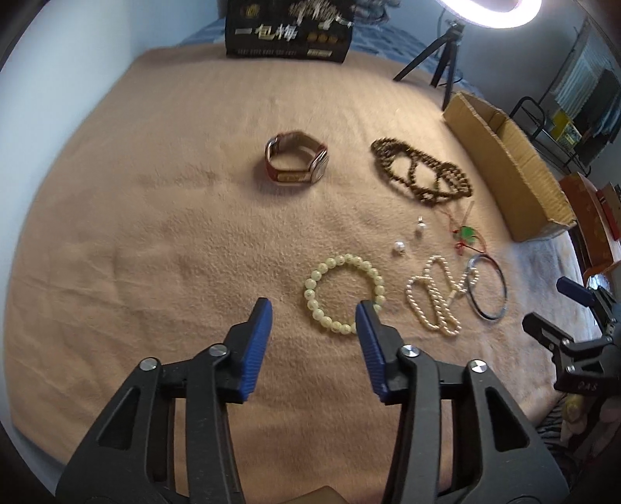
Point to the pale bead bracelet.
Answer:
[343,292]

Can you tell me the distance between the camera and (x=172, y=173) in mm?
196

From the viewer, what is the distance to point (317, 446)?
121mm

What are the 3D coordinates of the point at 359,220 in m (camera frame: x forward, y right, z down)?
(0.202, 0.041, -0.022)

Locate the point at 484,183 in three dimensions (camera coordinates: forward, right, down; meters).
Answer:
(0.268, 0.246, -0.088)

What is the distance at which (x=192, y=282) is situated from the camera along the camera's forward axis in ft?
0.52

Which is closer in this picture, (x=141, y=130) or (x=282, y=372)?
(x=282, y=372)

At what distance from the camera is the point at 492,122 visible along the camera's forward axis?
12.91 inches

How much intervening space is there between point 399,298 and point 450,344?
6.3 centimetres

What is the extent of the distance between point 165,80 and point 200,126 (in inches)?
7.76

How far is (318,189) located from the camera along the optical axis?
0.21 m

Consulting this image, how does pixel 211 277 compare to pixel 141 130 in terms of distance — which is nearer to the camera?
pixel 211 277

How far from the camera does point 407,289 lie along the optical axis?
17.9cm

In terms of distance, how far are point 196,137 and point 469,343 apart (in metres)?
0.34

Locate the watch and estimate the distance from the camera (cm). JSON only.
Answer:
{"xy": [297, 161], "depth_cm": 22.2}

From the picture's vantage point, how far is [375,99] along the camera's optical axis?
1.029ft

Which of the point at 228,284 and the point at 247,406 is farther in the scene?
the point at 228,284

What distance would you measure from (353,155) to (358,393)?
0.728 ft

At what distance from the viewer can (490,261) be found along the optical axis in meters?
0.21
